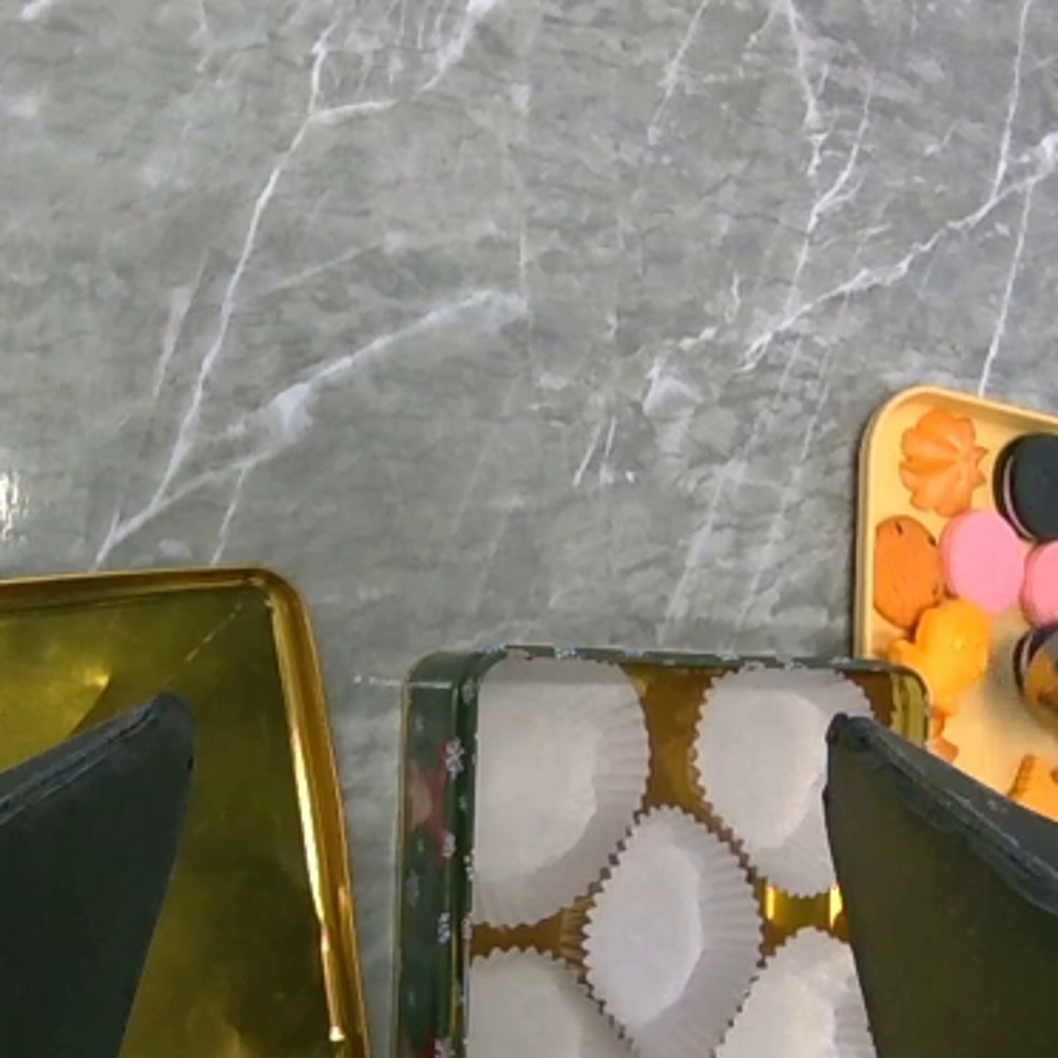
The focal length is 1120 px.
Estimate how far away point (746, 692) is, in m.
0.38
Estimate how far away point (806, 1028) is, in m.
0.40
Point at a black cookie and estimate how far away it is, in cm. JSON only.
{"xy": [1042, 487], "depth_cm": 47.0}
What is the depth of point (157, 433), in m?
0.32
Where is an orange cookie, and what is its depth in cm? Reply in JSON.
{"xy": [908, 573], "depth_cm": 43.9}
